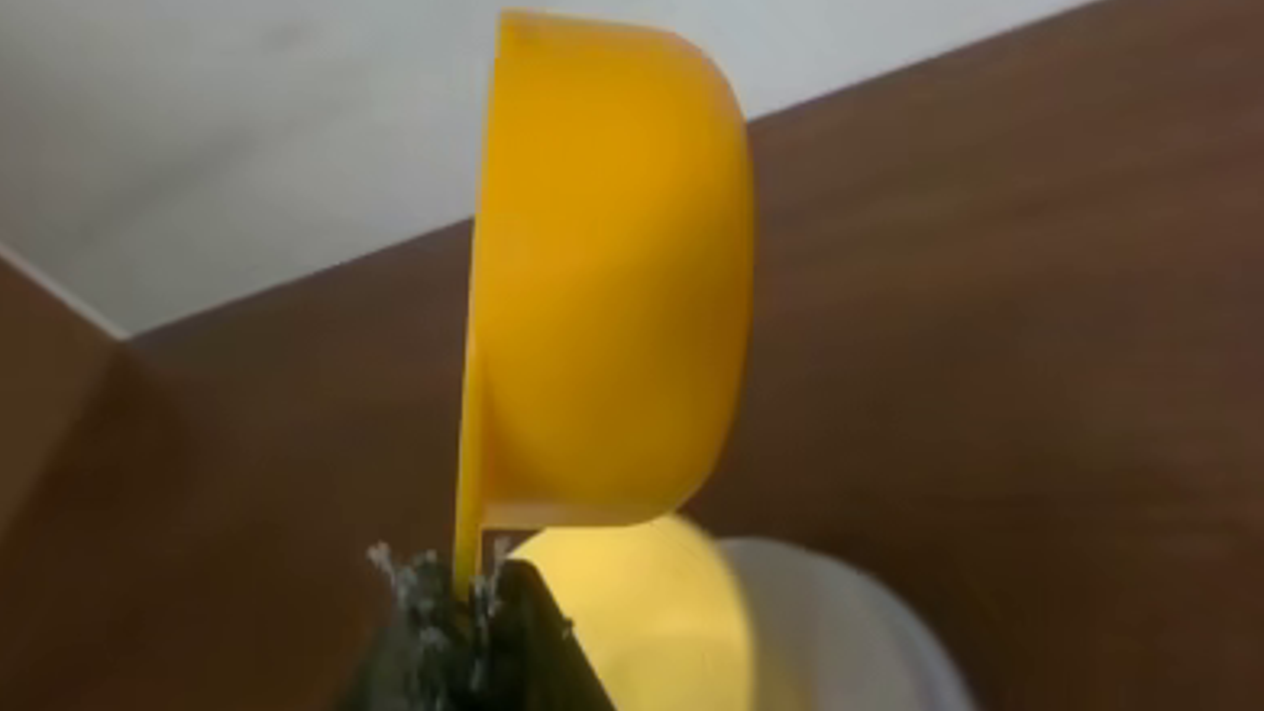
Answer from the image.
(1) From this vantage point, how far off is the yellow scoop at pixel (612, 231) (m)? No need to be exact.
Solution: About 0.09m
